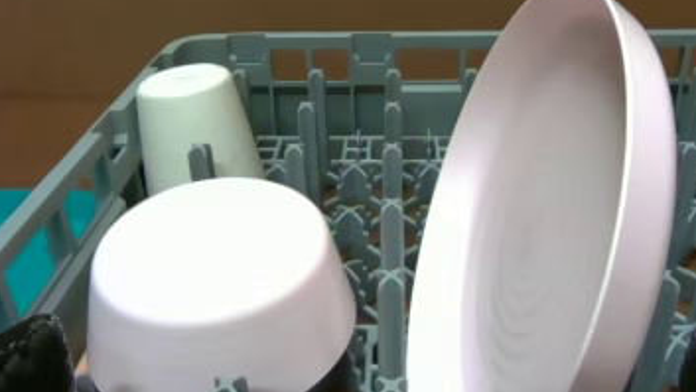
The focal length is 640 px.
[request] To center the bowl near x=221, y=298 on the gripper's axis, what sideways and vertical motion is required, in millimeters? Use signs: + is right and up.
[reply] [-57, -88]
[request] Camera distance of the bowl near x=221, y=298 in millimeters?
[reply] 236
